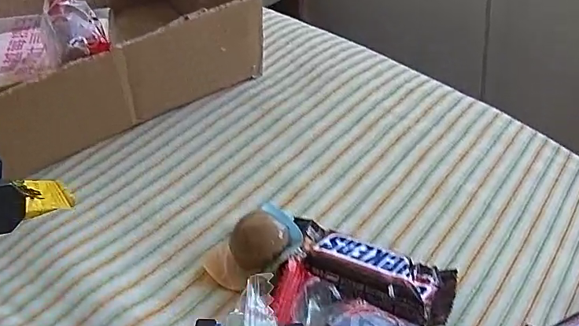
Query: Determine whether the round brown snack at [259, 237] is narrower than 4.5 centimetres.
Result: Yep
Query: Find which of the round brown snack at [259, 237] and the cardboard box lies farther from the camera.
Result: The cardboard box
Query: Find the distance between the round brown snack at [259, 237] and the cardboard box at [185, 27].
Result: Approximately 13.3 centimetres
